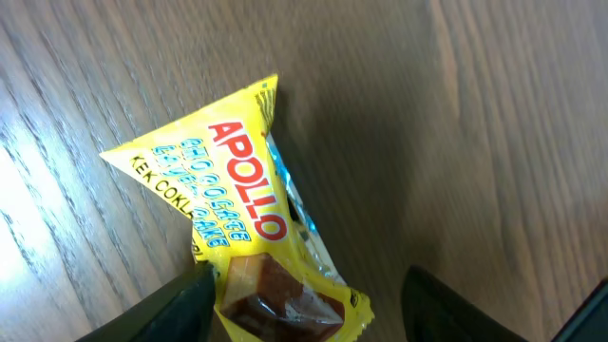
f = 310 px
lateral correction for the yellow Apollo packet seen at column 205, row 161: left
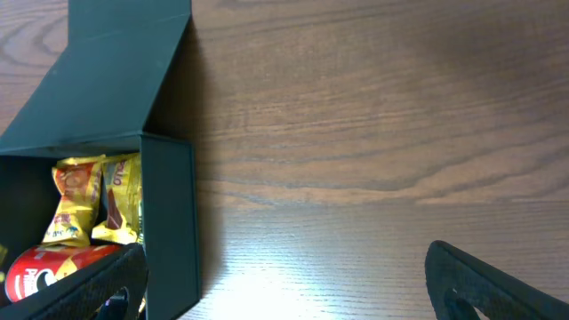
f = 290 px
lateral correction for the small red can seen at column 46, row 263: left
